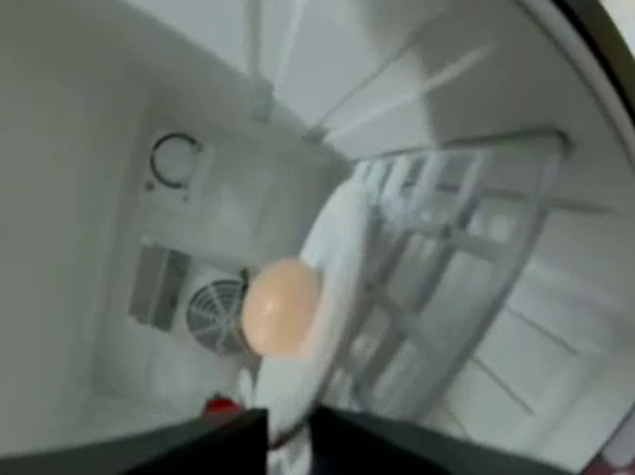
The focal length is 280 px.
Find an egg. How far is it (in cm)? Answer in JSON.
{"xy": [281, 307], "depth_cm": 13.7}
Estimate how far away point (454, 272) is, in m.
0.274
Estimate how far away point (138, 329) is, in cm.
26.2
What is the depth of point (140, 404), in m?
0.295
